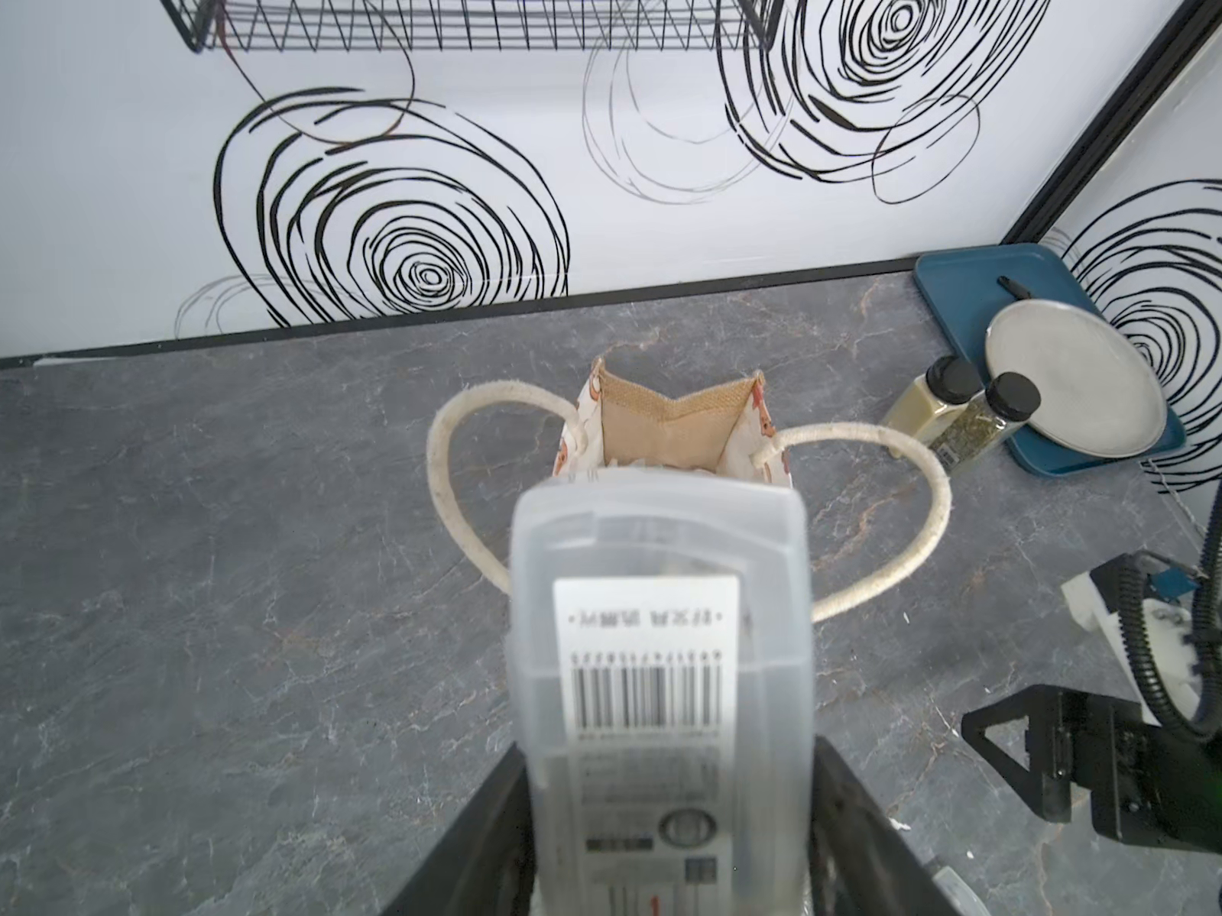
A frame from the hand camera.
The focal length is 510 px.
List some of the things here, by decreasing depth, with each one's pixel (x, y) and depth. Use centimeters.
- blue tray: [961, 287]; 65.3 cm
- white round plate: [1100, 398]; 58.0 cm
- spice jar: [933, 399]; 46.1 cm
- spice jar: [1010, 399]; 44.5 cm

